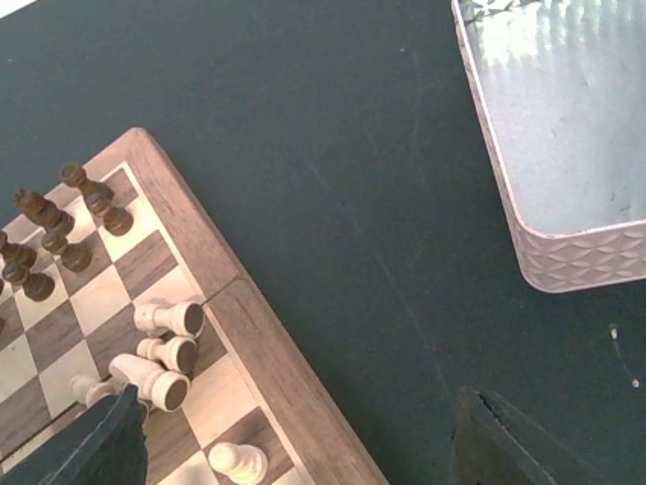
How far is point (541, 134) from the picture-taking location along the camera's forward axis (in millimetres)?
295

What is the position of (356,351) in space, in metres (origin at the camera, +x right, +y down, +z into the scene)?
(0.015, 0.050, 0.276)

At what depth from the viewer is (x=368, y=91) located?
34.8 centimetres

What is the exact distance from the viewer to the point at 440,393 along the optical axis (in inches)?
10.11

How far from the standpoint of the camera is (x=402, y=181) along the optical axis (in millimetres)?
312

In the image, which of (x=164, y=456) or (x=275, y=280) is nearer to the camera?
(x=164, y=456)

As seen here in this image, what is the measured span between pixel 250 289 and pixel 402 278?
7.2 cm

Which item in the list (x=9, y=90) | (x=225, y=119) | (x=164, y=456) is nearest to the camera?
(x=164, y=456)

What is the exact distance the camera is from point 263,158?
0.35 m

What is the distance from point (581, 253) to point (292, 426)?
0.13 meters

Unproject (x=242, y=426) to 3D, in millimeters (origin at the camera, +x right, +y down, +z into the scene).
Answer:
(-34, 77, 250)

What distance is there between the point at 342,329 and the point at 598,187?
13.2 cm

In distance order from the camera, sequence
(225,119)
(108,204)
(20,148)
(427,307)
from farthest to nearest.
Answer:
1. (20,148)
2. (225,119)
3. (108,204)
4. (427,307)

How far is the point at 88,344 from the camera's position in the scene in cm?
29.5

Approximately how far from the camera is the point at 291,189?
33.2cm

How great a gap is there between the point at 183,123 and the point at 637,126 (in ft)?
0.86

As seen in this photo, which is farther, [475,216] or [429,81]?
[429,81]

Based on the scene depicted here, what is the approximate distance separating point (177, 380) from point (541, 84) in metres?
0.23

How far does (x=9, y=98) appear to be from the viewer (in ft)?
1.55

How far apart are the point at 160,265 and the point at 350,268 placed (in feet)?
0.32

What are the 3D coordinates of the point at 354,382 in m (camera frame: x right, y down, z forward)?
(0.014, 0.062, 0.270)

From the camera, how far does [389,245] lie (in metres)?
0.30

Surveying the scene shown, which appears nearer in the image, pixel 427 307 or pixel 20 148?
pixel 427 307
